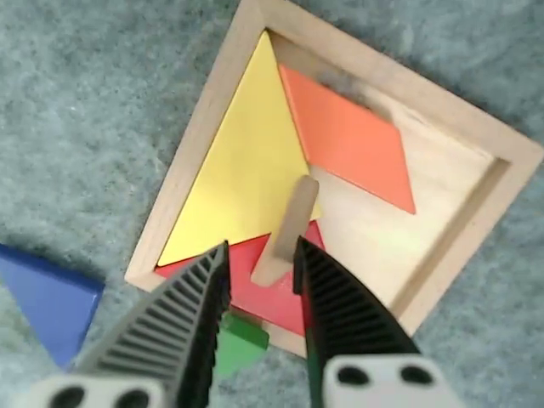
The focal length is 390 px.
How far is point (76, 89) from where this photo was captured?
129 millimetres

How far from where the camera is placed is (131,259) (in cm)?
14.3

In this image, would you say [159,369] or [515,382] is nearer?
[159,369]

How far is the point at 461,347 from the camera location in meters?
0.165

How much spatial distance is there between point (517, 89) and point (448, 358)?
112mm

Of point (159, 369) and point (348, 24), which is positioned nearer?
point (159, 369)

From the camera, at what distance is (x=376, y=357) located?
0.076 meters

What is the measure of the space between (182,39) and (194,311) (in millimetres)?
84

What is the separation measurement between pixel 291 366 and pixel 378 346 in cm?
10.1

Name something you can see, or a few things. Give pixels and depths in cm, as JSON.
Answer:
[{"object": "square wooden tray", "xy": [197, 137], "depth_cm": 12.7}, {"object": "orange parallelogram", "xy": [348, 150], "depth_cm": 12.7}, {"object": "large yellow triangle", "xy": [242, 161], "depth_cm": 12.7}, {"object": "red triangle", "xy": [280, 302], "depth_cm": 14.7}, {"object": "blue triangle", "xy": [52, 297], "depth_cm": 14.6}]

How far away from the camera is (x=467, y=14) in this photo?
0.121m

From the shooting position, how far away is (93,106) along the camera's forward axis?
0.131 metres

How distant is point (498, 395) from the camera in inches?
6.96

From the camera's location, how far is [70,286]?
0.473 feet

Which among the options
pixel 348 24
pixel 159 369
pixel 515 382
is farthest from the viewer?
pixel 515 382

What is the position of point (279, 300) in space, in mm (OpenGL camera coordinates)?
(6, -38, -147)

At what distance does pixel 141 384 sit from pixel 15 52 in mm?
114

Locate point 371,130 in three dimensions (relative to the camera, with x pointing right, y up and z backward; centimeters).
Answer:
(3.5, 2.2, -12.5)
